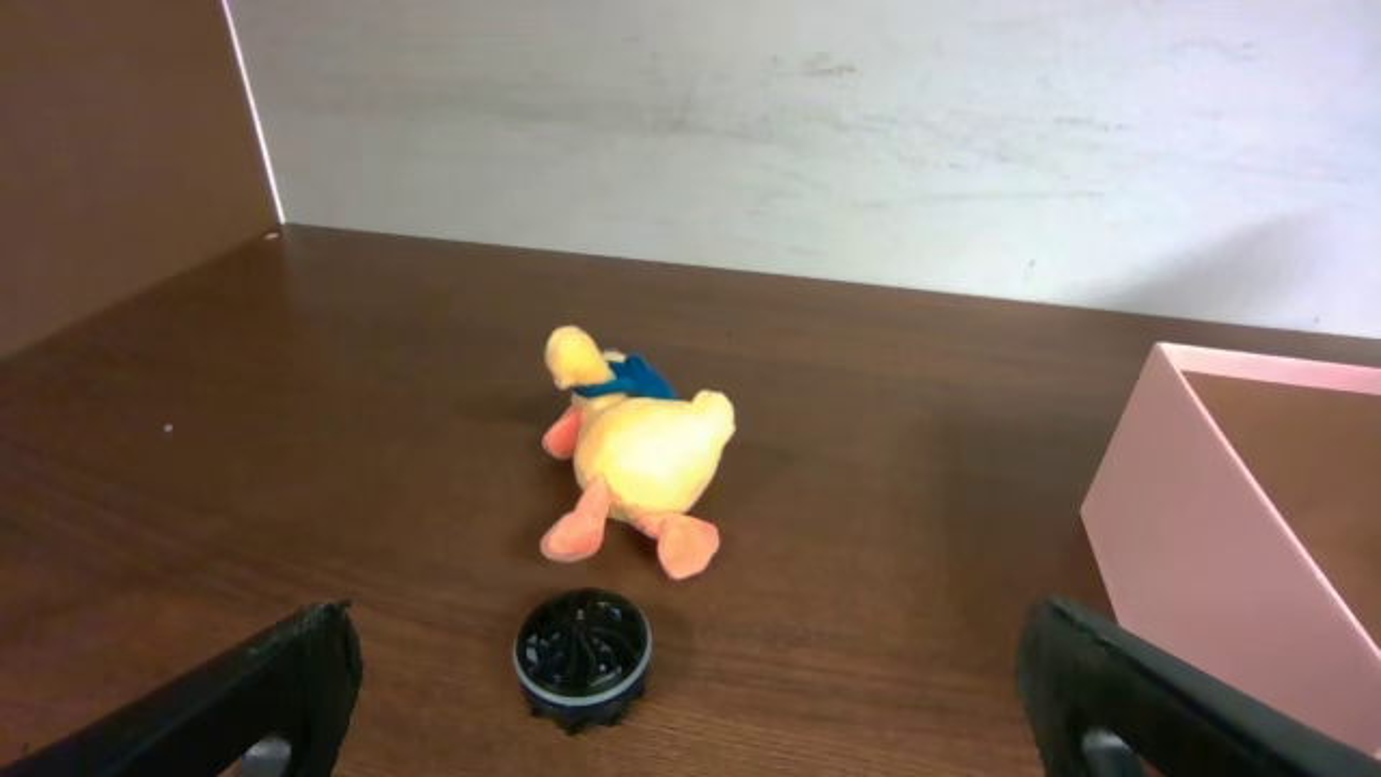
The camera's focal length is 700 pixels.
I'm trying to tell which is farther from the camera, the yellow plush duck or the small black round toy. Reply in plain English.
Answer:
The yellow plush duck is further.
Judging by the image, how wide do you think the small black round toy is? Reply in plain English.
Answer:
It measures about 4.9 cm.
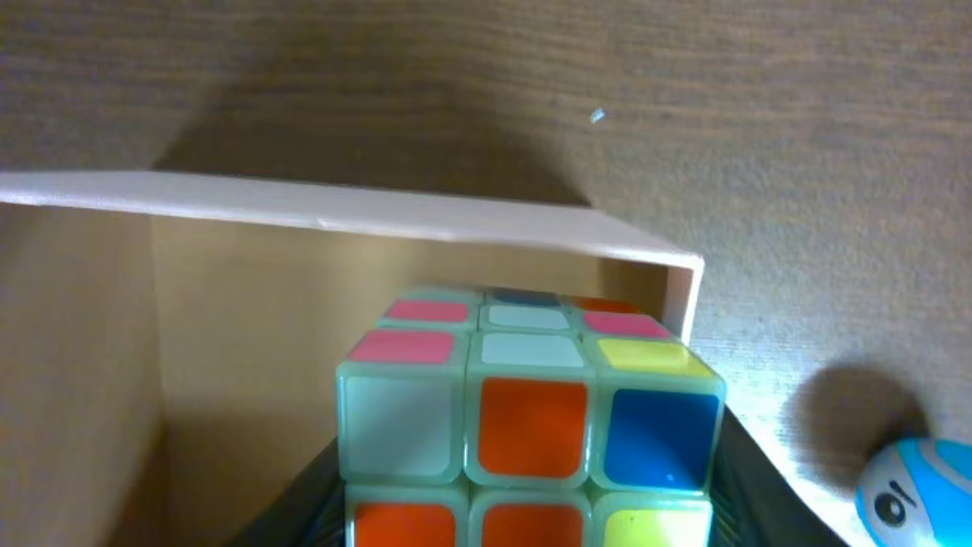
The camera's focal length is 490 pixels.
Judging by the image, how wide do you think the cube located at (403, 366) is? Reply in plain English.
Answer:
It measures about 1.9 cm.
